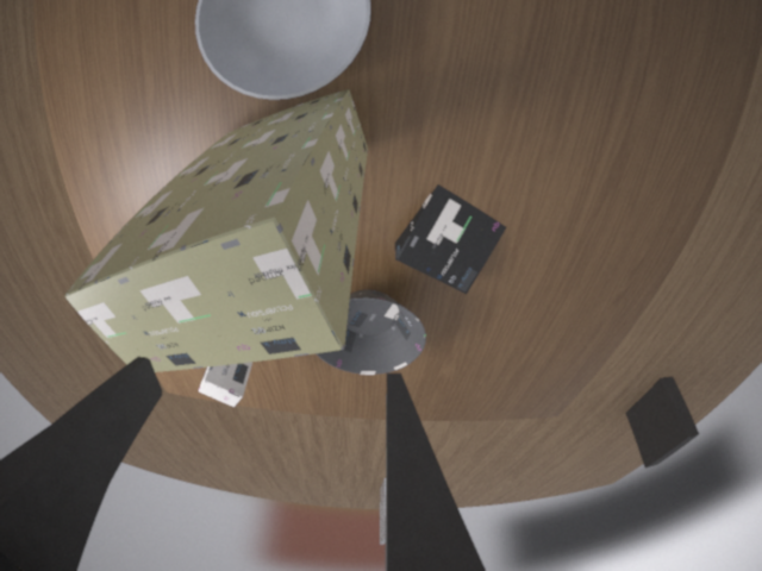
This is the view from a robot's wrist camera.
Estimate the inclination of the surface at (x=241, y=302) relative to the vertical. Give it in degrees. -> 90
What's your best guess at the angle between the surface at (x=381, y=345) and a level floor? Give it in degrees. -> 57
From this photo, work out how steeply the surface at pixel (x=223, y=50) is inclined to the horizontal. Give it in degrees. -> 53
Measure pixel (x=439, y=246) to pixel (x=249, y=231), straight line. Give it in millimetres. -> 285
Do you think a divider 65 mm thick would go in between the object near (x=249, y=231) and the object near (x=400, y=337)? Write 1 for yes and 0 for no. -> 1
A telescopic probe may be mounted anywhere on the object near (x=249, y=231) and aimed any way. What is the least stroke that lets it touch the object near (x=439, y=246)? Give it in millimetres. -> 79
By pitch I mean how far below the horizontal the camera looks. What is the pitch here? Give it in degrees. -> 49
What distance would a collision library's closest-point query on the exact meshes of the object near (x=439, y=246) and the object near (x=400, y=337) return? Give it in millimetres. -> 43
